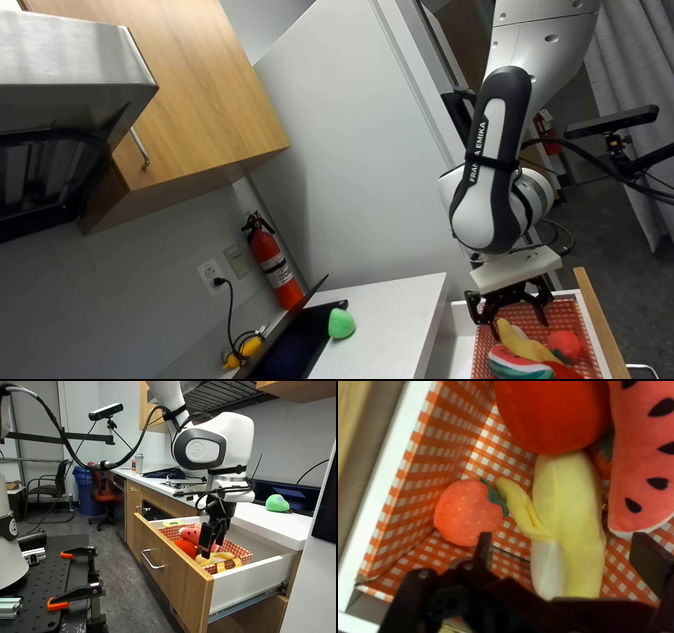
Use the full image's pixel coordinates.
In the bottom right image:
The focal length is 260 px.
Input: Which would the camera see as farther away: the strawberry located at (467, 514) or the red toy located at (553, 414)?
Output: strawberry
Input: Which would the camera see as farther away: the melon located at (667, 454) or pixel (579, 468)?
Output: pixel (579, 468)
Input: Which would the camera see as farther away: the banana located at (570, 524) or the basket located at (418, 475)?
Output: banana
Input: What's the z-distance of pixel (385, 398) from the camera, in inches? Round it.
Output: 4
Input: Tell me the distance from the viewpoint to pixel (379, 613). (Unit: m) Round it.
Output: 0.17
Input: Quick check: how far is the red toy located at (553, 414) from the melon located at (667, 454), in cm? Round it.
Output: 7
